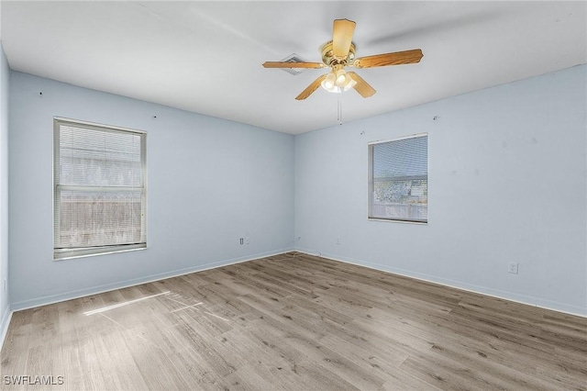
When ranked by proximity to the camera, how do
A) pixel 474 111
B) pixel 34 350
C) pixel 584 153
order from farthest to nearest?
pixel 474 111, pixel 584 153, pixel 34 350

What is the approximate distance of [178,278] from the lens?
375 centimetres

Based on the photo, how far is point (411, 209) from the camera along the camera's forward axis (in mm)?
3938

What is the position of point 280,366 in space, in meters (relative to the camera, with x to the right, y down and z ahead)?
(-0.10, 1.22, 1.83)

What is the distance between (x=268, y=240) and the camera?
5.18 m

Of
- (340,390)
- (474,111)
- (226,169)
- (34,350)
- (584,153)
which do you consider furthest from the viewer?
(226,169)

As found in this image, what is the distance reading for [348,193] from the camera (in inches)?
184

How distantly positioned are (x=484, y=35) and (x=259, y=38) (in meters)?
1.86

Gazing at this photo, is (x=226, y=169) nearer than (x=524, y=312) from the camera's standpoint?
No

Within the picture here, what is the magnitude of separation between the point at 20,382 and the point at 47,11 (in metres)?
2.54

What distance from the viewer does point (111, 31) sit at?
2047 millimetres

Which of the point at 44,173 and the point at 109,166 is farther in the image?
the point at 109,166

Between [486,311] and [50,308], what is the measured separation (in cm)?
463

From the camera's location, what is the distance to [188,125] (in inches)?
159

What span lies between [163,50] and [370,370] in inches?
122

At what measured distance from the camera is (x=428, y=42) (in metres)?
2.21

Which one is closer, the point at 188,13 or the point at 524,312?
the point at 188,13

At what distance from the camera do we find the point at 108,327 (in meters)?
2.38

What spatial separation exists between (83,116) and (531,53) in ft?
15.9

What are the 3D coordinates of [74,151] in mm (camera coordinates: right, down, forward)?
(-2676, -533, 3125)

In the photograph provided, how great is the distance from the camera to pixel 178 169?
3.93 metres

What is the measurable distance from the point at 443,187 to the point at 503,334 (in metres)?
1.87

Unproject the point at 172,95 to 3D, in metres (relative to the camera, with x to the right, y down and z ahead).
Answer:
(-1.61, -1.33, 3.40)
